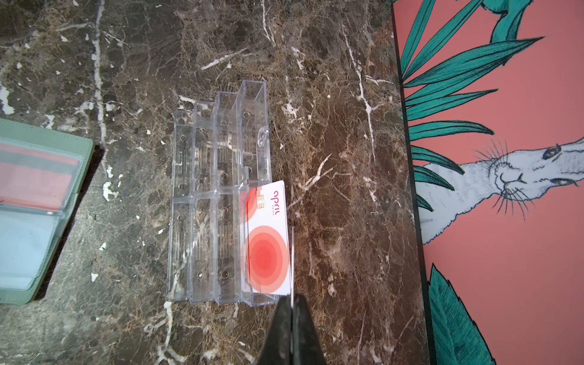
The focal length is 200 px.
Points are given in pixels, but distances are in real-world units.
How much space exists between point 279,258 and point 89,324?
0.674 ft

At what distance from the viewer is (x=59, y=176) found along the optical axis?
0.215 meters

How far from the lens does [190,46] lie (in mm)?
304

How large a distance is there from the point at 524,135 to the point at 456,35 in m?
0.218

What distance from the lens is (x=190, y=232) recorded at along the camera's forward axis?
0.247 m

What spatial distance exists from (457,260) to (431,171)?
0.494 feet

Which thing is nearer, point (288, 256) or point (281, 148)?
point (288, 256)

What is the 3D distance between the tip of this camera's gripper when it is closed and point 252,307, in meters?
0.185

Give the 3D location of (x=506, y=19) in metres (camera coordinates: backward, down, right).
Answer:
(-0.306, -0.238, 0.323)

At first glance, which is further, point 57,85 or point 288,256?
point 57,85

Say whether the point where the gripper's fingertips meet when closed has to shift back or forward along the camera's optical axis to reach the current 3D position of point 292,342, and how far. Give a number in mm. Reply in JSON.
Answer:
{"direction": "back", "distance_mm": 27}

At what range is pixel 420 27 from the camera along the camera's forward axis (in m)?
0.445

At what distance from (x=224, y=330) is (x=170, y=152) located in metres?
0.213

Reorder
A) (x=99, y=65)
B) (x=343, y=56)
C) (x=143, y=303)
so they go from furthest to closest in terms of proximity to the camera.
(x=343, y=56) > (x=99, y=65) > (x=143, y=303)

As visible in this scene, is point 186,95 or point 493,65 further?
point 493,65

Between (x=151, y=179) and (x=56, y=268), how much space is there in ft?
0.382

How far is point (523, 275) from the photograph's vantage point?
261 mm

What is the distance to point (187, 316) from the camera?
230mm

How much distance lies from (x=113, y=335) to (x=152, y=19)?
37.9cm

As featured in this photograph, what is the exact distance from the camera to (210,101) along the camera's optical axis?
295mm

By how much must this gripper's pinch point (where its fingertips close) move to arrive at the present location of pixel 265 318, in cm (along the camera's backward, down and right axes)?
(-16.0, 10.0, -2.9)

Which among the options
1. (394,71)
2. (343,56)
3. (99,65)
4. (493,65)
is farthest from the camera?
(394,71)

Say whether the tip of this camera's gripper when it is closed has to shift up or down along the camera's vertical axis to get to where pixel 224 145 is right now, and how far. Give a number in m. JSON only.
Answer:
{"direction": "up", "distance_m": 0.107}

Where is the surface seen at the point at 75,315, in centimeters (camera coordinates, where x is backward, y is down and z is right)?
(-20.1, 11.6, -21.1)

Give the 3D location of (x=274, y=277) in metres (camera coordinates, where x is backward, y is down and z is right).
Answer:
(-0.174, 0.070, -0.013)

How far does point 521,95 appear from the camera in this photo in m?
0.282

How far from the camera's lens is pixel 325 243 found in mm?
302
